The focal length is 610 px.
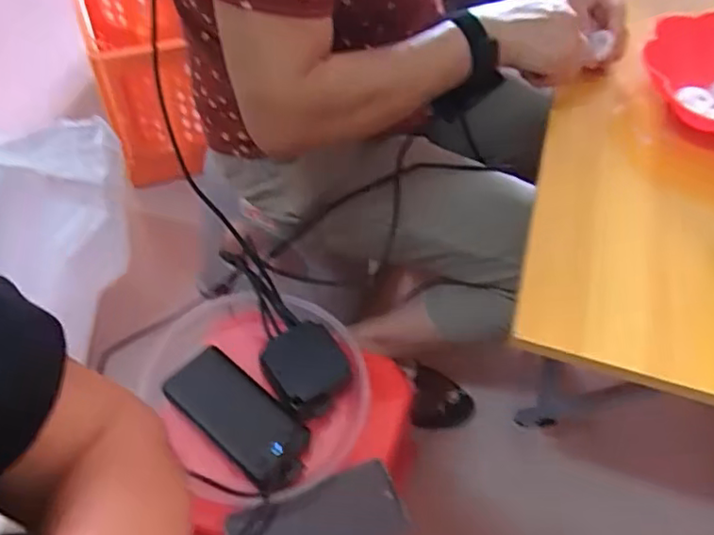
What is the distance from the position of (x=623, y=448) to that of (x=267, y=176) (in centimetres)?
65.2

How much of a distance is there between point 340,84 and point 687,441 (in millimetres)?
684

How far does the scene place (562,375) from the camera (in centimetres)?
84.0

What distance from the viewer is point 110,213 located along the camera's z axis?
2.344ft

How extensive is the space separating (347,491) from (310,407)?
89 mm

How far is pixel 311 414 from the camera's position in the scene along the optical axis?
0.616 metres

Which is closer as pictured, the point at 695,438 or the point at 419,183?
the point at 419,183

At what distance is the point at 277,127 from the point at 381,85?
9.2 cm

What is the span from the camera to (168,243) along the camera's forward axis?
3.546 ft

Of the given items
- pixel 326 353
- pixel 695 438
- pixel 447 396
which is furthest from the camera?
pixel 447 396

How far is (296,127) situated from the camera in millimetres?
502

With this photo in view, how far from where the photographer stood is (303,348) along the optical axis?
24.99 inches

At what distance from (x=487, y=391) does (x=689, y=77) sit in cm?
53.1

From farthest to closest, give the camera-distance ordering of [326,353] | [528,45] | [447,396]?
1. [447,396]
2. [326,353]
3. [528,45]

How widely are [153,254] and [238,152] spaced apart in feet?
1.688

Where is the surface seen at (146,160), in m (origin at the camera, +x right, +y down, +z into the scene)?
(-0.369, -0.188, 1.069)

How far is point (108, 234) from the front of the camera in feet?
2.387

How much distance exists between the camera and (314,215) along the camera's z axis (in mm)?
673

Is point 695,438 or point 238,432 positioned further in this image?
point 695,438

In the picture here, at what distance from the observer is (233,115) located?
63.2 cm

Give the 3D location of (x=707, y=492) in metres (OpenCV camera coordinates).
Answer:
(0.513, 0.329, 0.887)

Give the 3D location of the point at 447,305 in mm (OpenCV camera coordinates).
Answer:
(114, 48, 767)

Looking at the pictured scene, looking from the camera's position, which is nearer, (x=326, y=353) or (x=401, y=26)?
(x=401, y=26)
